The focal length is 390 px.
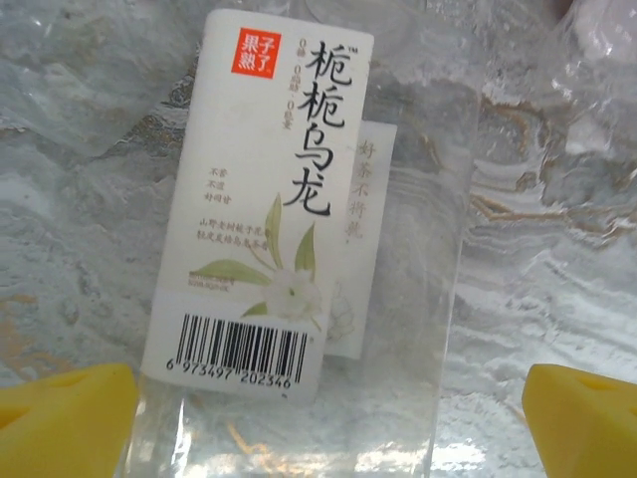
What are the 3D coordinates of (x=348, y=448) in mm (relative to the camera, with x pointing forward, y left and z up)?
(130, -9, -70)

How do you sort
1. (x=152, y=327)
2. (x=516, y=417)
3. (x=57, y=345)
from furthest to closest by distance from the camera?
(x=516, y=417)
(x=57, y=345)
(x=152, y=327)

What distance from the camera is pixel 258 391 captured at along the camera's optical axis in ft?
0.253

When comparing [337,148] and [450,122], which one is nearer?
[337,148]

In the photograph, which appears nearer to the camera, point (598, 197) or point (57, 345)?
point (57, 345)

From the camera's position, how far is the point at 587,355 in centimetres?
14.9

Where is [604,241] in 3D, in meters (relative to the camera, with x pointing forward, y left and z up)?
(0.152, -0.111, -0.001)

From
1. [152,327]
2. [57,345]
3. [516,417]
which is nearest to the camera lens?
[152,327]

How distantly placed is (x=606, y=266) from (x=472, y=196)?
0.207ft

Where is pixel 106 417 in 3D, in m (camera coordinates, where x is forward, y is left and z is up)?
(0.083, 0.046, -0.038)

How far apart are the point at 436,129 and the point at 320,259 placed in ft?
0.283

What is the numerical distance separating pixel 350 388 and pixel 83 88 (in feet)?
0.426

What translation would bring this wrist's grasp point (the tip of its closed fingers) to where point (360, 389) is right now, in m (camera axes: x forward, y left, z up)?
(0.039, -0.011, -0.016)

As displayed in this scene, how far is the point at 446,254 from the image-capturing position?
0.140 metres

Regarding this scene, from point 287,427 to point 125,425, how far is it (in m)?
0.053

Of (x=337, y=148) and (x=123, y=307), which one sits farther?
(x=123, y=307)

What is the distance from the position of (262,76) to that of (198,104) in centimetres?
1.5

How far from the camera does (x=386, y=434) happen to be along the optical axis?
133 millimetres

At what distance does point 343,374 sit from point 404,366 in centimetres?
2.2

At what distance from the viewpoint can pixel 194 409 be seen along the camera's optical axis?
0.401 ft

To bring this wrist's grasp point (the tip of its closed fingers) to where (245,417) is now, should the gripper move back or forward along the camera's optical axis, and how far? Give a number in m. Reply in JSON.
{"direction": "forward", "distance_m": 0.032}

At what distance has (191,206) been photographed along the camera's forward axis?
76 mm

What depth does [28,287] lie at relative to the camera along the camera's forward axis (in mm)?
116

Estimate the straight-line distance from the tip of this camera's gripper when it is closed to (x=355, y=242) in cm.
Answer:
5.5

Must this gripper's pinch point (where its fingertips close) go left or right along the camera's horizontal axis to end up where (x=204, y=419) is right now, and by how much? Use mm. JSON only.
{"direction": "left", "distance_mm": 39}

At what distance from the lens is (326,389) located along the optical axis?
0.130 meters

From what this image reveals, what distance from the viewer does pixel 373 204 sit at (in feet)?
0.447
